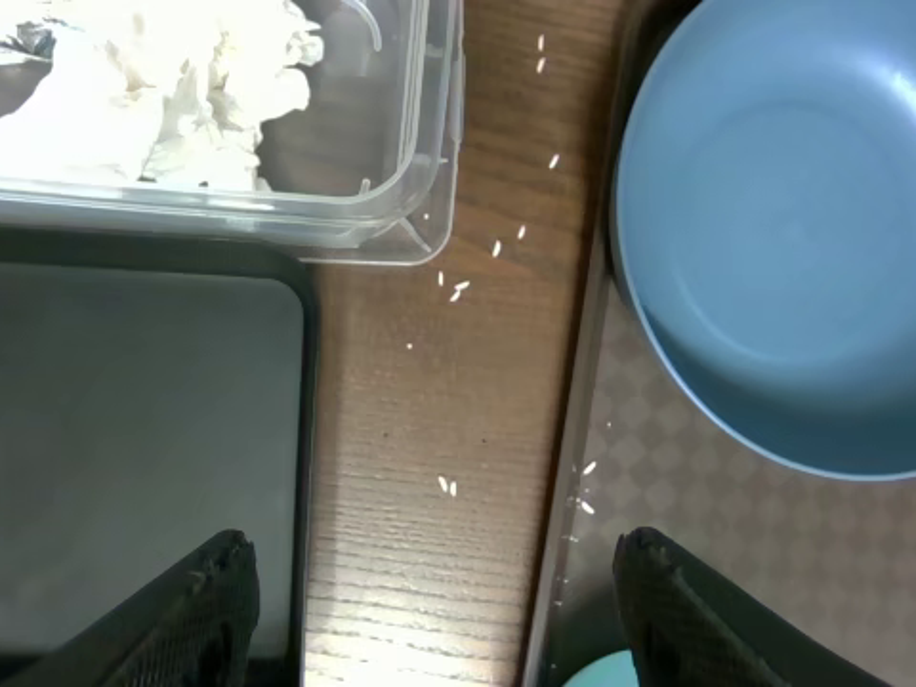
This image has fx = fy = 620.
How far is the black tray at (86, 363) from where the fingertips are in cm? Tell me briefly.
The distance from the fingertips to the black tray at (86, 363) is 20.5 cm.

